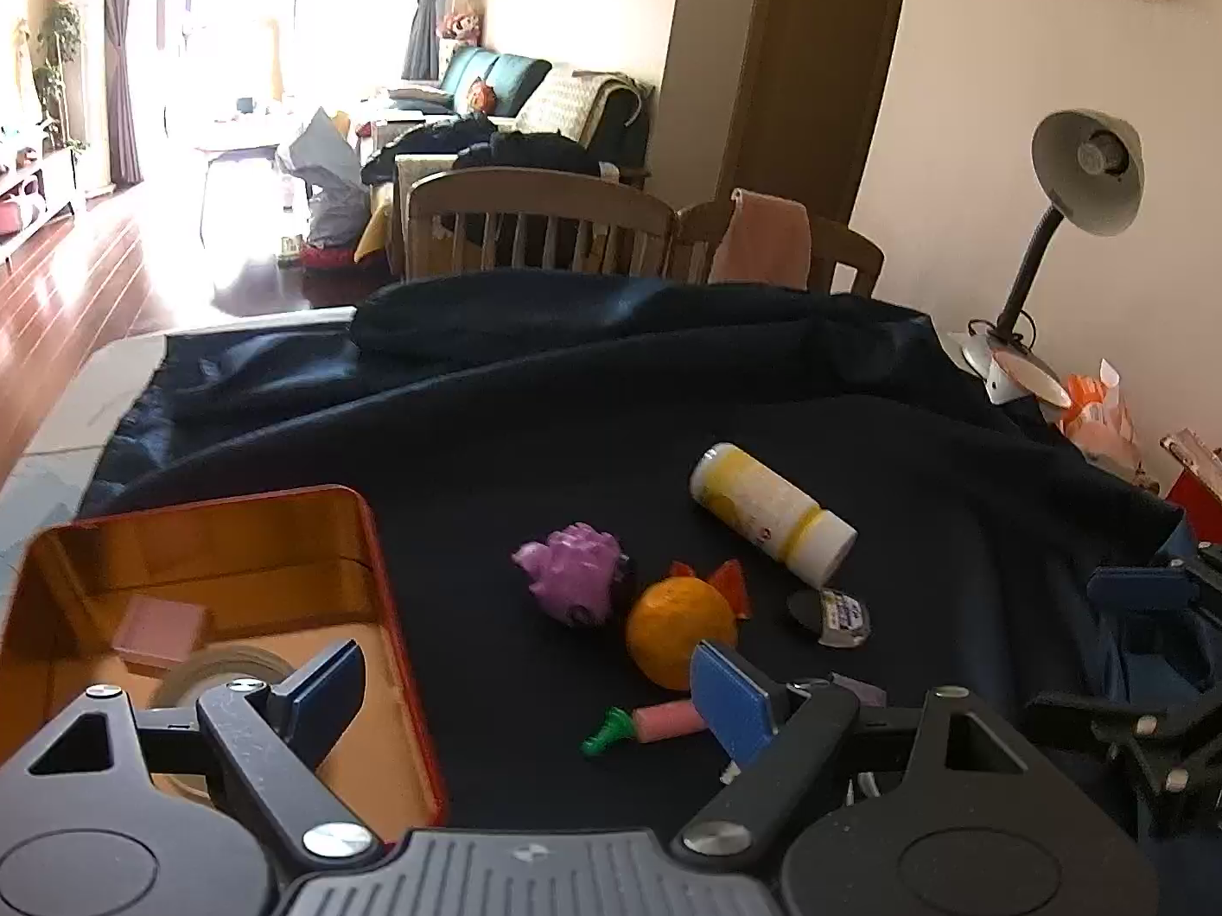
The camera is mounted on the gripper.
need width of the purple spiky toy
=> Width-wise, the purple spiky toy comes in at 5.0 centimetres.
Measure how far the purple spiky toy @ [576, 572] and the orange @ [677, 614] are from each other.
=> The actual distance between the purple spiky toy @ [576, 572] and the orange @ [677, 614] is close to 5.4 centimetres.
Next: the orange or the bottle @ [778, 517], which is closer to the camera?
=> Between the orange and the bottle @ [778, 517], the one that comes first in depth is the orange.
